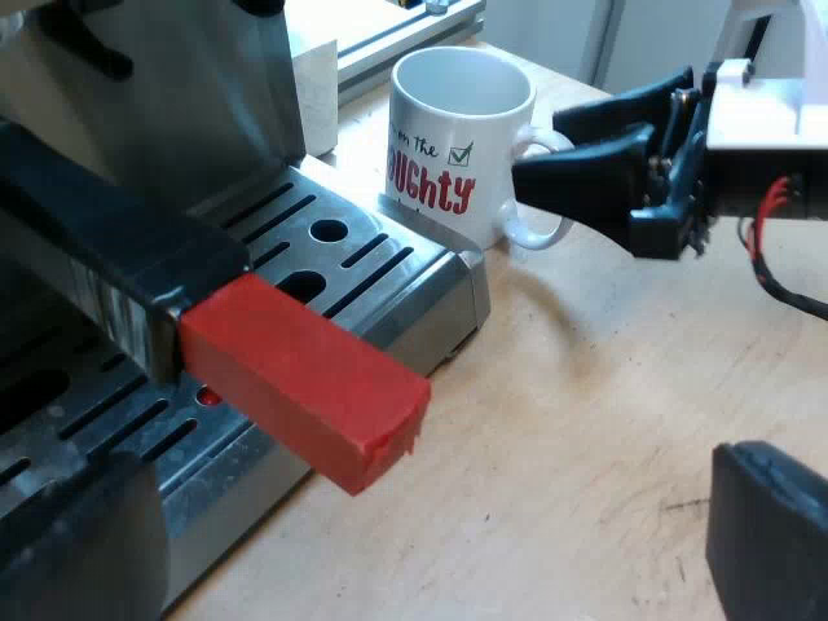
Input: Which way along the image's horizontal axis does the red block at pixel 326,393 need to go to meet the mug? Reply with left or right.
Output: Right.
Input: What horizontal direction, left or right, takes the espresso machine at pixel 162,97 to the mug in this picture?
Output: Right.
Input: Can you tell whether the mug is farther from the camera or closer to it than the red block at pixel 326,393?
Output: Farther.
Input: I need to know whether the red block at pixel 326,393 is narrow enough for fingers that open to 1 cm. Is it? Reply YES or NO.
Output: NO.
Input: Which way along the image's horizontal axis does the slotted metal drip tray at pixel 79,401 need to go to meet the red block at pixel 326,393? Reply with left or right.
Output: Right.
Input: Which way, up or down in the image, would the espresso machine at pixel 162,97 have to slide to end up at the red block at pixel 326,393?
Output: Down.
